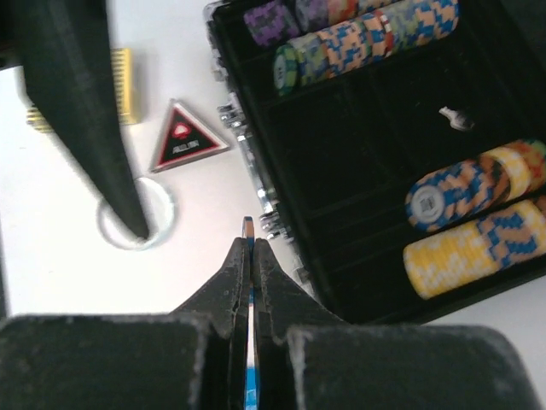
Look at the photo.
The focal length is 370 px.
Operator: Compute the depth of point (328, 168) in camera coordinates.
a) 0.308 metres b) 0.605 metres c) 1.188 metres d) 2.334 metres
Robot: a
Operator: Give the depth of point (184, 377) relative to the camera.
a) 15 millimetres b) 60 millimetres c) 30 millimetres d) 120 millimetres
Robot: c
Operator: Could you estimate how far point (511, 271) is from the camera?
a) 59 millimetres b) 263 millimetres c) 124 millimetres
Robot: b
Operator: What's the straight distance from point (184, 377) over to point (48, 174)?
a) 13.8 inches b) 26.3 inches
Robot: a
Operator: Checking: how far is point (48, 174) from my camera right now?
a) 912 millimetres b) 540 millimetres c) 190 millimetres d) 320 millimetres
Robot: d
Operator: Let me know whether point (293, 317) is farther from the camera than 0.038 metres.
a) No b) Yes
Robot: b
